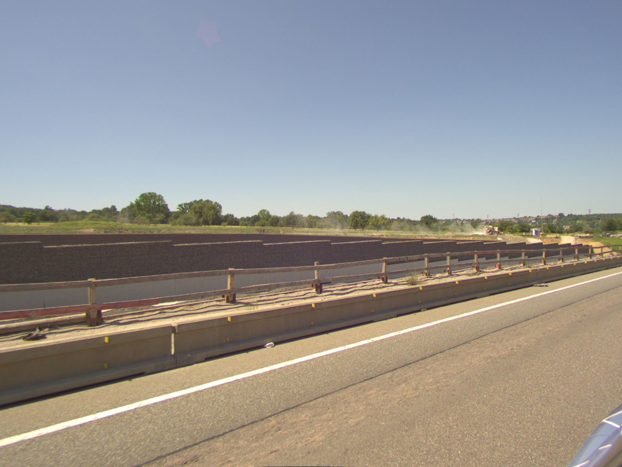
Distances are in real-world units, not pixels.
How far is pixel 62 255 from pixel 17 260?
2.84m

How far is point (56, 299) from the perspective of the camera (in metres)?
29.4

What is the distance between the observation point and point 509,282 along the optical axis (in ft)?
36.1

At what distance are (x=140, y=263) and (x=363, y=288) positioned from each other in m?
25.6

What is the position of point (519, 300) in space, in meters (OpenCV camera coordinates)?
(4.75, 1.47, 8.88)

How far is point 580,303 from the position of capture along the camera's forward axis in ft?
27.2

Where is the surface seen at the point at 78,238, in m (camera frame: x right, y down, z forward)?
(-42.60, 0.88, 70.08)

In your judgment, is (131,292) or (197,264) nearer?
(131,292)

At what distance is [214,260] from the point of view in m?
38.1

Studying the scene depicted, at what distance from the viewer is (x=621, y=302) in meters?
8.32

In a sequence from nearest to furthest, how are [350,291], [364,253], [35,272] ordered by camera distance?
[350,291] → [35,272] → [364,253]

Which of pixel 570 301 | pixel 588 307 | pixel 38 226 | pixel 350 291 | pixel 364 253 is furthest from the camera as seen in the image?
pixel 38 226

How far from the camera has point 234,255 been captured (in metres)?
39.5

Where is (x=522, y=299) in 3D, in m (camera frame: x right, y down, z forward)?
(4.86, 1.46, 8.99)

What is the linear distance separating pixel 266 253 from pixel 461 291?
33.9 metres

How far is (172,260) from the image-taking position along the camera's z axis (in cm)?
3544

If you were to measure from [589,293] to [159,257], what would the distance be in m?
32.4

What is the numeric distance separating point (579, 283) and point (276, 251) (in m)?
33.3

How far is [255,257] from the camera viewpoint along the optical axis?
41.1m

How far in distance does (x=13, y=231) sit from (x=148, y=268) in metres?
55.2

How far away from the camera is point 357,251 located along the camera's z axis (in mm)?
51198

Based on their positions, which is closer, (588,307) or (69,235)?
(588,307)

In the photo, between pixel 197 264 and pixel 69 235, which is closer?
pixel 197 264
